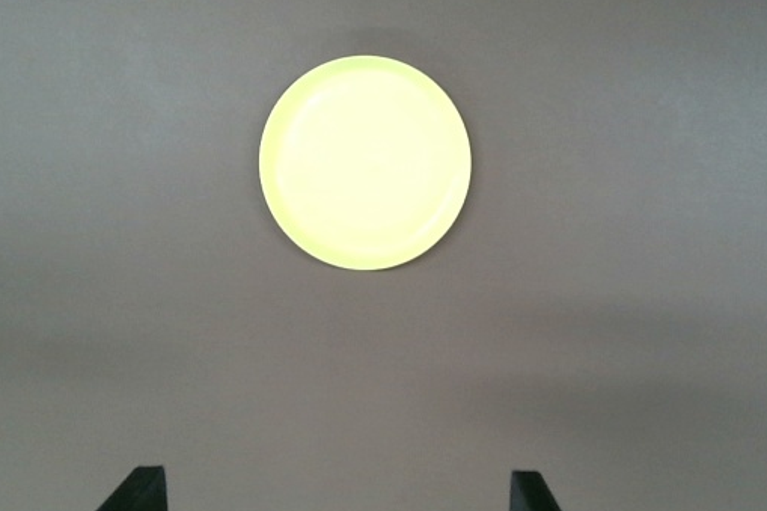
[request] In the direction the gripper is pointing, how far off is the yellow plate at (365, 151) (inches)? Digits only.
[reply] 15
